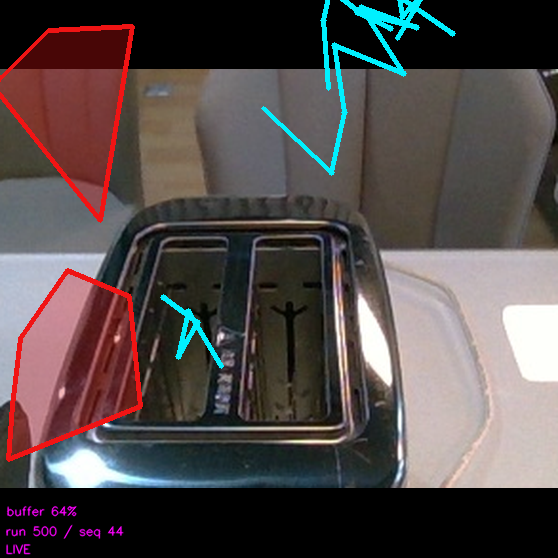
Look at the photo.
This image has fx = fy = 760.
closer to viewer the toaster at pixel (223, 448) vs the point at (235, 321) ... The toaster at pixel (223, 448).
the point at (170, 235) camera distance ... 42.9 cm.
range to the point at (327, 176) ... 113.2 cm.
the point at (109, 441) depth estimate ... 30.3 cm.
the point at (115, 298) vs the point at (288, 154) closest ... The point at (115, 298).
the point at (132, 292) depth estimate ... 39.1 cm.
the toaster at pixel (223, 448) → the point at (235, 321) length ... 8.4 cm.
